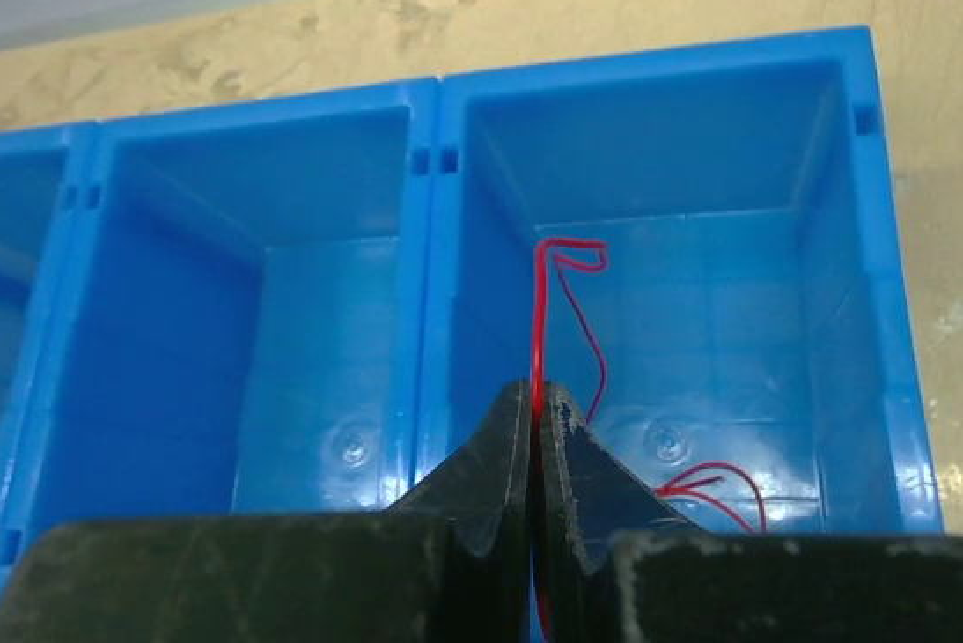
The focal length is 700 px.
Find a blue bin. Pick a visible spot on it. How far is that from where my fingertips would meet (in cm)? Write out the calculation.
Where the fingertips would meet: at (537, 399), depth ≈ 14.9 cm
Blue bin: at (727, 164), depth ≈ 29.4 cm
Ahead = object depth - fingertip depth = 29.4 - 14.9 = 14.5 cm
Right of the fingertips ≈ 8.0 cm
Down from the fingertips ≈ -8.2 cm
Distance = √(ahead² + right² + down²) = √(14.5² + 8.0² + (-8.2)²) = 18.5 cm
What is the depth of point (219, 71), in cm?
43.8
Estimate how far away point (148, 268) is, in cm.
30.0
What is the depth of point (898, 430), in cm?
19.2
